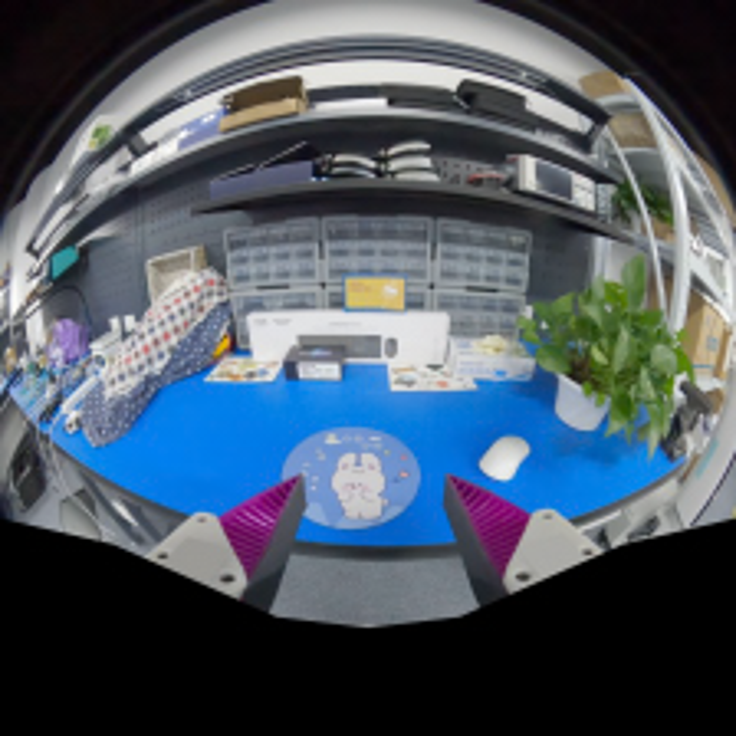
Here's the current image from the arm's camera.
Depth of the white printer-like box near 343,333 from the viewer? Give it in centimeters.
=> Depth: 72.6cm.
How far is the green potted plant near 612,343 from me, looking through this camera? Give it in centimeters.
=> It's about 35.2cm away.
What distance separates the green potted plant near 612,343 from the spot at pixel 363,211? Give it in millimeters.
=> Somewhere around 742mm.
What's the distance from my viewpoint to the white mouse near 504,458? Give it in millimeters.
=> The camera is 400mm from the white mouse near 504,458.
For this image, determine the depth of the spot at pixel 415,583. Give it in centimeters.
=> The depth is 84.7cm.
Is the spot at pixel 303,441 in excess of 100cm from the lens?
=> no
